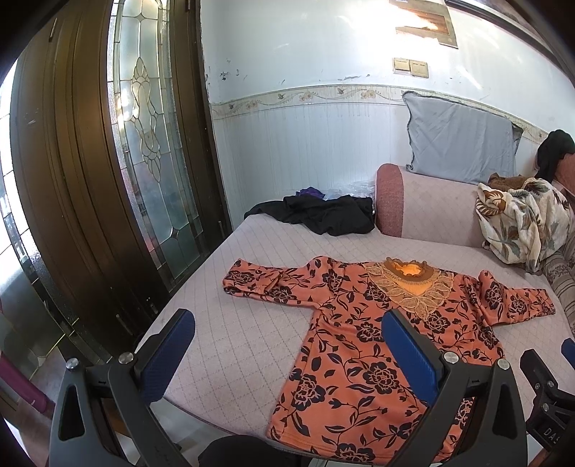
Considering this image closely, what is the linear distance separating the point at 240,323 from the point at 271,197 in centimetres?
87.9

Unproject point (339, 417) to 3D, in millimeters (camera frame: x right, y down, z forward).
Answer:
(80, 264, 257)

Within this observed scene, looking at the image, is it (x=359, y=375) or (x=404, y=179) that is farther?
(x=404, y=179)

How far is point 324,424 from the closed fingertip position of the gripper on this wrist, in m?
0.27

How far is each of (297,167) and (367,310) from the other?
0.84 m

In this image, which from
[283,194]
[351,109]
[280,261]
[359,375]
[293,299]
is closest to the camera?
[359,375]

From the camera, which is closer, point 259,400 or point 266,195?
point 259,400

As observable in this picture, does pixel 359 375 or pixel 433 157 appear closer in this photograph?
pixel 359 375

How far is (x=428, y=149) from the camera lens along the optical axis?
0.69 metres

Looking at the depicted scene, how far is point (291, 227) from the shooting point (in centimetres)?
84.4

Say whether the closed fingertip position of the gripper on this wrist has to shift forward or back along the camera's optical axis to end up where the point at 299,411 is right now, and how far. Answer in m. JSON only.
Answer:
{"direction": "forward", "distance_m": 0.144}

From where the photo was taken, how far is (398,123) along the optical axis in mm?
779

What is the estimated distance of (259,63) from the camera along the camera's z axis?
32.08 inches

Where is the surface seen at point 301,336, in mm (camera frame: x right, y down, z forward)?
(29, 185, 427)

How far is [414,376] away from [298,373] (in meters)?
0.31

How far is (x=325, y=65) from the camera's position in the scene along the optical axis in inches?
29.31

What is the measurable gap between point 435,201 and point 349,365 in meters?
0.67

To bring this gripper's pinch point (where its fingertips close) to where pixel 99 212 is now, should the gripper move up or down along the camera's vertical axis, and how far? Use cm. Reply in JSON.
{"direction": "up", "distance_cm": 14.7}

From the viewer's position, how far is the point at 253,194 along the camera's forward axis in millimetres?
1250

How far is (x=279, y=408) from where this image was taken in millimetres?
278

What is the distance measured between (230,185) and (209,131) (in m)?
0.35

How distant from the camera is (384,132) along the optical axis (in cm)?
82.8

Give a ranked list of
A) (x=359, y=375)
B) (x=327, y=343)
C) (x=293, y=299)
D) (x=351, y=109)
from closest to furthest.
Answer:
(x=359, y=375) < (x=327, y=343) < (x=293, y=299) < (x=351, y=109)

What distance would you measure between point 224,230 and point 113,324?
0.82 meters

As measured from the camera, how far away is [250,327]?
457 mm

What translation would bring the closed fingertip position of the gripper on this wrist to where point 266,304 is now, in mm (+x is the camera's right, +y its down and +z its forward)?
(-49, 105, 383)

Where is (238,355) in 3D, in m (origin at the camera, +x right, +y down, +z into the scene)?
(-0.098, 0.218, 0.395)
